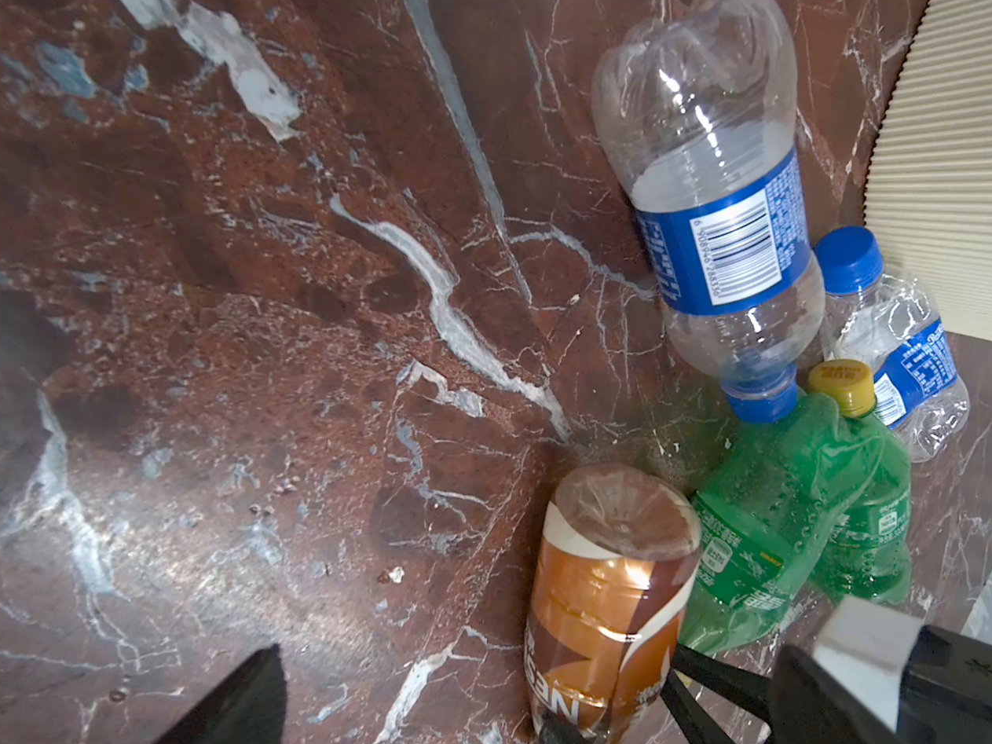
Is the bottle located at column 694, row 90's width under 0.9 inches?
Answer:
No.
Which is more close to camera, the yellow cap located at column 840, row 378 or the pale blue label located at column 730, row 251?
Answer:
That would be the pale blue label.
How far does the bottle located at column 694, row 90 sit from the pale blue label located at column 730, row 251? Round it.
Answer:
Somewhere around 5 centimetres.
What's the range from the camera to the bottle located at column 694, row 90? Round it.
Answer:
It's 16 centimetres away.
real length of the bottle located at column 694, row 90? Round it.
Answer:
Probably 12 centimetres.
